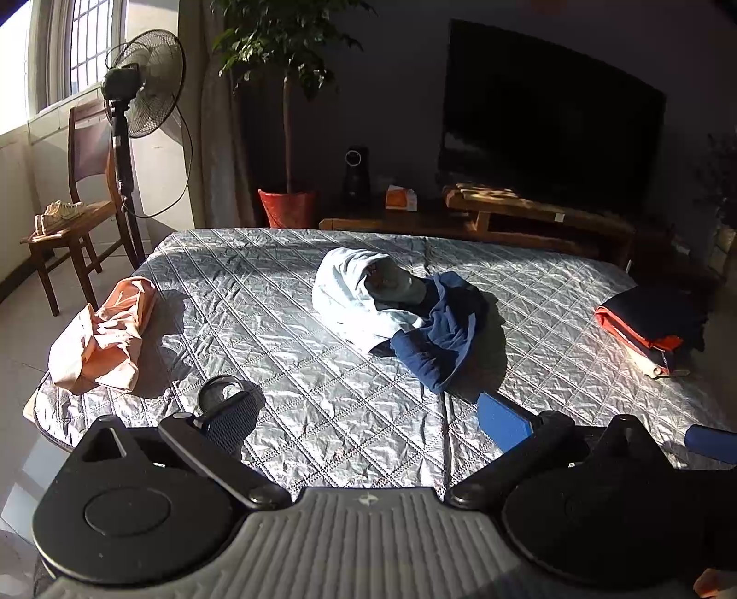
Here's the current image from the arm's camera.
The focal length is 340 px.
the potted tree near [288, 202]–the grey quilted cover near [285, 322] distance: 32.1 in
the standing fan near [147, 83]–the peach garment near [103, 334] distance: 38.1 in
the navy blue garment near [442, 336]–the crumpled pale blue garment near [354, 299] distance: 5.4 in
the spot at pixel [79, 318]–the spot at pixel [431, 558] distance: 26.9 in
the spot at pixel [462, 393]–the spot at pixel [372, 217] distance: 37.9 in
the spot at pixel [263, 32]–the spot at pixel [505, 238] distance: 43.7 in
